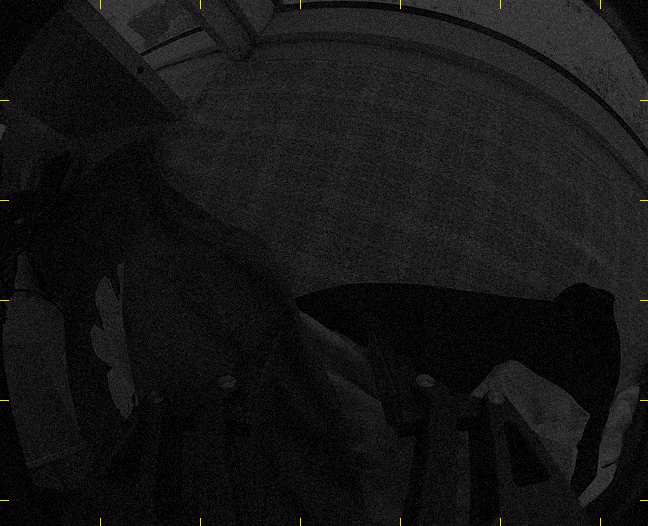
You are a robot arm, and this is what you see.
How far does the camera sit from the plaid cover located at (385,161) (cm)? 14.2
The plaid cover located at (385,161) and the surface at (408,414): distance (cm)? 13.6
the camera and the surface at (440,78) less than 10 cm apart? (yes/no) no
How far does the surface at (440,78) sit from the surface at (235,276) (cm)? 20.9
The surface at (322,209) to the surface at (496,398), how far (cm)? 13.4
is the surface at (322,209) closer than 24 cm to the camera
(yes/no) yes
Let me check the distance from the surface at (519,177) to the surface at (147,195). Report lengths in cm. 29.2
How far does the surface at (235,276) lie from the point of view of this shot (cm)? 15.3
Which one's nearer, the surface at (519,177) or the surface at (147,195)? surface at (519,177)
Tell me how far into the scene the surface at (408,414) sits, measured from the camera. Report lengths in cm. 6.4
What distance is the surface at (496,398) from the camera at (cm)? 6.0
